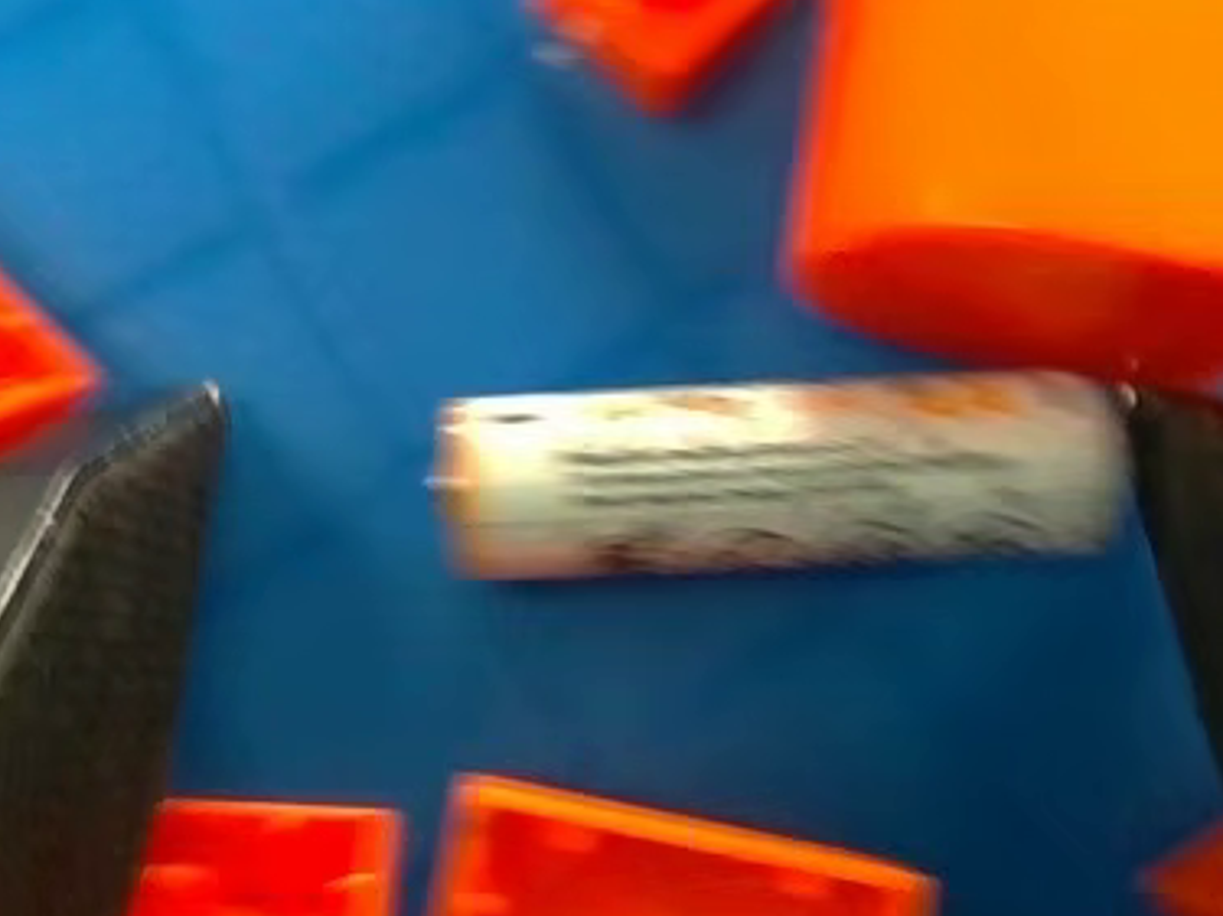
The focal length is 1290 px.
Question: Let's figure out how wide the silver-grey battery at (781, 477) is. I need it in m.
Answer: Probably around 0.014 m.

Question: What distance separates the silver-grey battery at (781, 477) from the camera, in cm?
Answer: That's 9.5 cm.

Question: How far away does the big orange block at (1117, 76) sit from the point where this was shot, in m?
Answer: The depth is 0.082 m.

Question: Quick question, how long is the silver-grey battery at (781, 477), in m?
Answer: It's about 0.052 m long.

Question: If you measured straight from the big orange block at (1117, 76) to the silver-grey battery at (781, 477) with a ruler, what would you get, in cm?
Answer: 3.6 cm or so.

